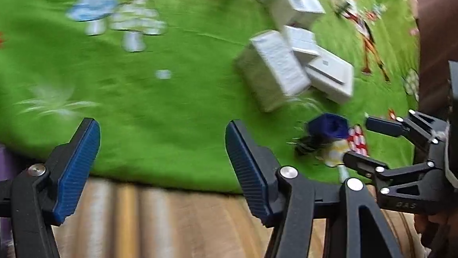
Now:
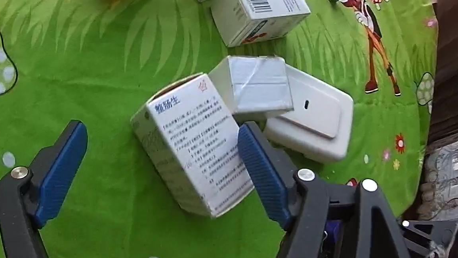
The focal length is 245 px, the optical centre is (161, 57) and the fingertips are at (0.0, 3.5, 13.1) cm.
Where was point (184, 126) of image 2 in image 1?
[272, 51]
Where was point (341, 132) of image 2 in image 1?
[347, 82]
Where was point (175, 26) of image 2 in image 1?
[250, 14]
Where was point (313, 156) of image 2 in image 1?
[332, 96]
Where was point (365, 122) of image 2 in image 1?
[362, 90]
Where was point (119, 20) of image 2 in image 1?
[220, 5]
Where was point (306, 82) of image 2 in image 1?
[324, 52]
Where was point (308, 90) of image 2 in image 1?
[325, 56]
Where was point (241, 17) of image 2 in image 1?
[290, 10]
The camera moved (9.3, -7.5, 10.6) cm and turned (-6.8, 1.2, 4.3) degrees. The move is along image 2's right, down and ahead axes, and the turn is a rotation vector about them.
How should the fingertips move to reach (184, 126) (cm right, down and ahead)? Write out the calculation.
Match in image 1: (272, 51)
Lens distortion: small
With the camera's turn undone = (272, 51) rotated by (6.8, -1.2, -4.3) degrees = (265, 14)
Disparity in y = 14 − 126 = -112 px
Pixels from centre = 14 − 57 = -43 px
Depth = (focal length × move down − pixels from centre × move ahead) / disparity = (245 × (-7.5) − (-43) × 10.6) / (-112) = (-1837.5 − (-455.8)) / (-112) = -1381.7 / (-112) = 12.3 cm
Right of the camera = (x − centre x) × depth / focal length = (184 − 161) × 12.3 / 245 = 1.2 cm
Down from the camera = (y − centre y) × depth / focal length = (126 − 57) × 12.3 / 245 = 3.5 cm
Offset = (right, down, depth) − fingertips = (1.2, 3.5, 12.3) − (0.0, 3.5, 13.1) = (1.2, 0.0, -0.8) cm
If I closed now, would that point be between the fingertips? yes
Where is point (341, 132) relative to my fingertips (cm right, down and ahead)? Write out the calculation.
Match in image 1: (347, 82)
Lens distortion: too large to triangulate
Depth ≈ 14.9 cm
Right of the camera ≈ 14.3 cm
Down from the camera ≈ 5.9 cm
Offset = (right, down, depth) − fingertips = (14.3, 5.9, 14.9) − (0.0, 3.5, 13.1) = (14.3, 2.4, 1.8) cm
If I closed now, would that point be between the fingertips? no
